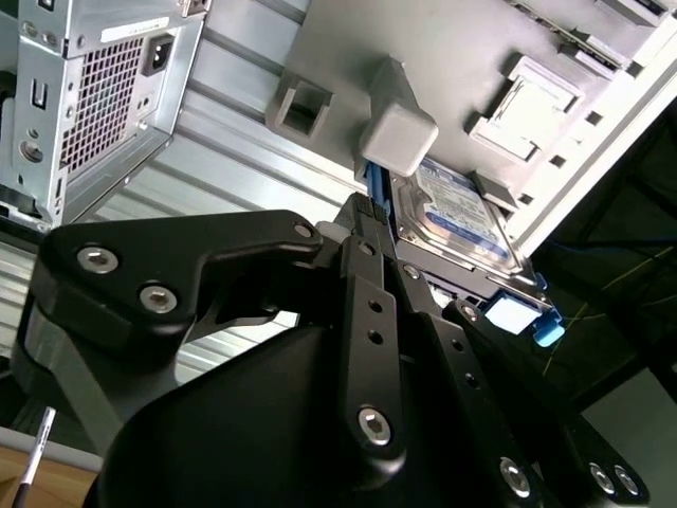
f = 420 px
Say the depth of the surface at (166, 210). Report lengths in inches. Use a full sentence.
Seen from the camera, the surface at (166, 210) lies at a depth of 15.2 inches.
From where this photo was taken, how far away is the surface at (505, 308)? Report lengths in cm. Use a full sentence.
In this image, the depth of the surface at (505, 308) is roughly 22.8 centimeters.
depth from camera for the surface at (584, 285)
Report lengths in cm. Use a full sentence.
The estimated depth of the surface at (584, 285) from the camera is 137.9 centimeters.
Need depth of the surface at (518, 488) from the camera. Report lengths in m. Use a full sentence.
From the lens, the surface at (518, 488) is about 0.065 meters away.
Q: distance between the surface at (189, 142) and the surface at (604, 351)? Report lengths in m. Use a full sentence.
From the surface at (189, 142) to the surface at (604, 351) it is 1.708 meters.
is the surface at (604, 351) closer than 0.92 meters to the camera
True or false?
False.
